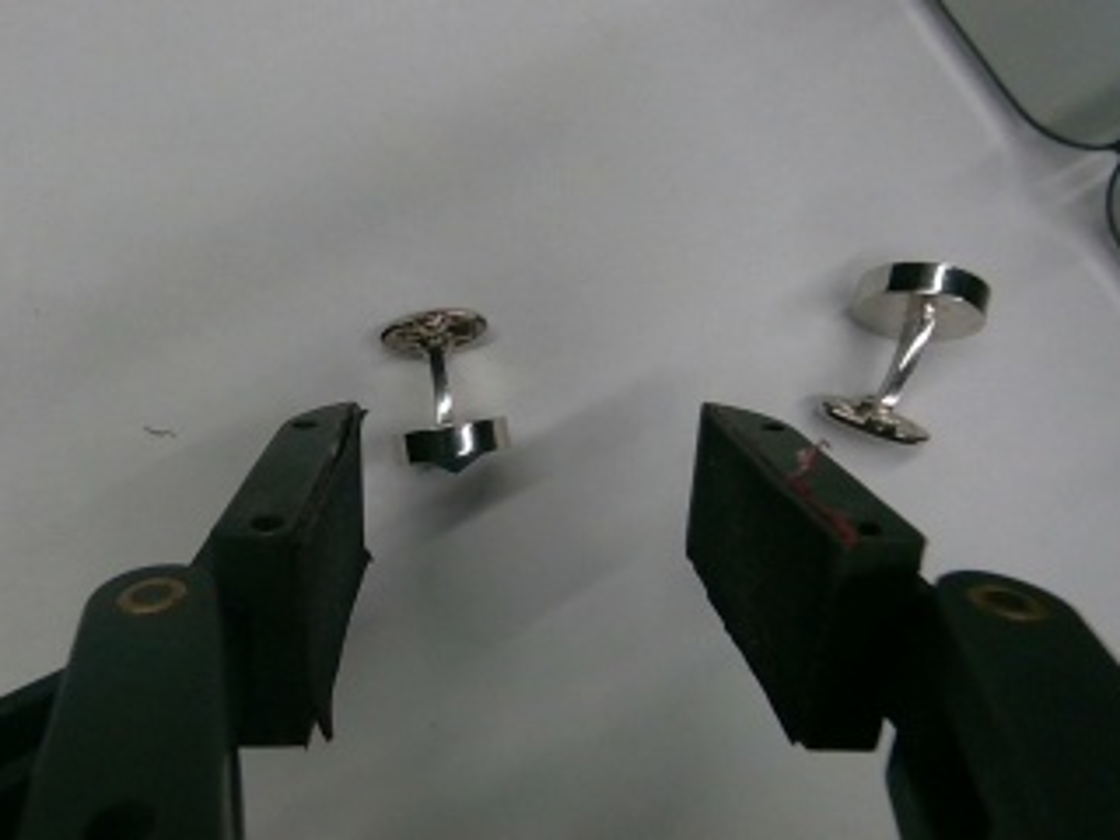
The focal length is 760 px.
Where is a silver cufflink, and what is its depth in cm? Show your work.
Location: (922, 302)
Edges: (861, 427), (941, 263)
Apparent size = √((941 − 861)² + (427 − 263)²) = 182 px
True size ≈ 2.7 cm
Distance = focal length × true size / apparent size = 760 × 2.7 / 182 = 11.3 cm
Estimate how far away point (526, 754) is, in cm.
12.1
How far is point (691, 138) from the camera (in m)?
0.131
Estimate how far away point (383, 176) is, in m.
0.131
